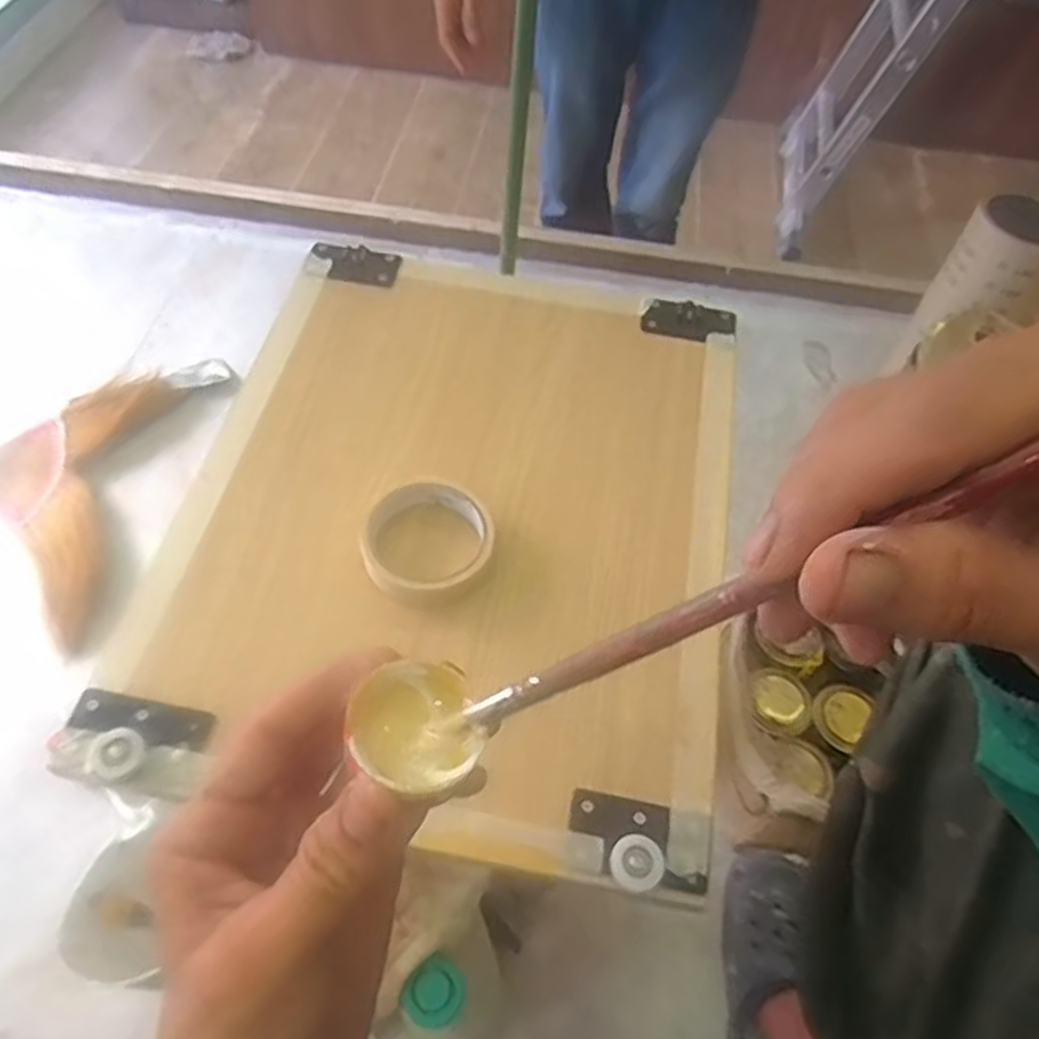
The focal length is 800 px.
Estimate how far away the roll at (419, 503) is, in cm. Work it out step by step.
Edge pixels: (360, 541), (495, 541)
True size ≈ 9.4 cm
Apparent size = 495 - 360 = 135 px
Distance from the camera = focal length * true size / apparent size = 800 * 9.4 / 135 = 55.7 cm
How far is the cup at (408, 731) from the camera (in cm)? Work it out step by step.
Edge pixels: (344, 734), (489, 734)
True size ≈ 4.2 cm
Apparent size = 489 - 344 = 145 px
Distance from the camera = focal length * true size / apparent size = 800 * 4.2 / 145 = 23.2 cm
